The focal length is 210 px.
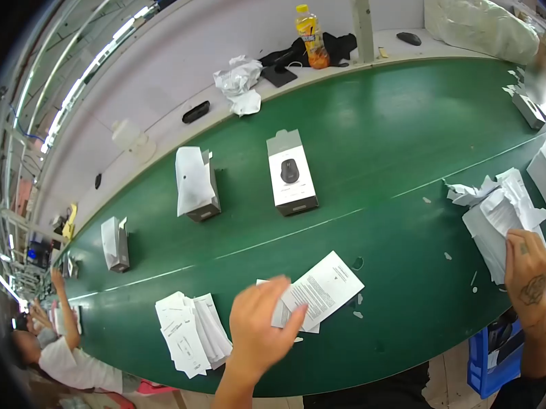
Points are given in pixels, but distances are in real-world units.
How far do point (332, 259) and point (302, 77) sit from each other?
514 mm

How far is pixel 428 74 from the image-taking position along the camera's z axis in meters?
0.414

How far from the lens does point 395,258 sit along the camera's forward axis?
282mm

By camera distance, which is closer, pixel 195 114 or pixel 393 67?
pixel 393 67

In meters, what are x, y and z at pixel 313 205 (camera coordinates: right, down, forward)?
(0.073, 0.003, 0.376)

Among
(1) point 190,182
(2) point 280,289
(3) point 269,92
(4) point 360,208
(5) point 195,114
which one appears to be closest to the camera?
(2) point 280,289

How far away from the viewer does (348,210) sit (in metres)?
0.350

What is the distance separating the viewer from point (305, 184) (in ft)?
1.159

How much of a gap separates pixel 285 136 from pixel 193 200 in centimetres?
22.6

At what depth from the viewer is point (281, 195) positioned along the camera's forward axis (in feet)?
1.170

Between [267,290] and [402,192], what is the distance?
28.5 cm

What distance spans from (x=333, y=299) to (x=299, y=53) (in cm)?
73.1

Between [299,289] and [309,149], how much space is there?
11.56 inches

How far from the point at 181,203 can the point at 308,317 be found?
0.329 m

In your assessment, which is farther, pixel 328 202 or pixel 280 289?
pixel 328 202

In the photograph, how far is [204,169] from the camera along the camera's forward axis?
43.5 centimetres

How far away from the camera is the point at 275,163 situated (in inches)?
15.40

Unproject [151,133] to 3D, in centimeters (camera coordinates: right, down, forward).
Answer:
(-53.1, -30.8, 75.6)

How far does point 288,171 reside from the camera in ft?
1.228

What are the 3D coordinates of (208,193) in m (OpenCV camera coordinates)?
(-0.131, -0.023, 0.410)

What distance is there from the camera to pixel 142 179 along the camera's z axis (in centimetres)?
63.0

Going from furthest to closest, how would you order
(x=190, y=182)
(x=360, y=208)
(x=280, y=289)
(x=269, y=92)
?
1. (x=269, y=92)
2. (x=190, y=182)
3. (x=360, y=208)
4. (x=280, y=289)

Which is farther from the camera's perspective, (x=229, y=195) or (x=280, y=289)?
(x=229, y=195)
